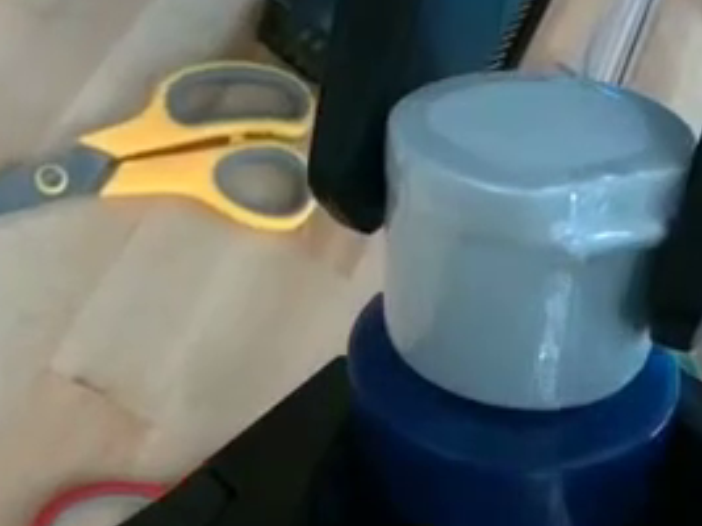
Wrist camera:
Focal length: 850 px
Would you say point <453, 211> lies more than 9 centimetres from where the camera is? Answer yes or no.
No

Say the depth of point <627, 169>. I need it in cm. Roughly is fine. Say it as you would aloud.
Seven centimetres

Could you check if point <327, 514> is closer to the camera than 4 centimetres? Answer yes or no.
No

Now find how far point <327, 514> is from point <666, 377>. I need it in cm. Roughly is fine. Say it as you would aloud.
Three centimetres

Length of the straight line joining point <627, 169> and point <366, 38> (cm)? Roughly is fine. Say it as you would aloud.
Three centimetres

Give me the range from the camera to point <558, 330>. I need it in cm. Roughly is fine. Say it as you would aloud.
Seven centimetres

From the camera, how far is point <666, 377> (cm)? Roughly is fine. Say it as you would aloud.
Eight centimetres

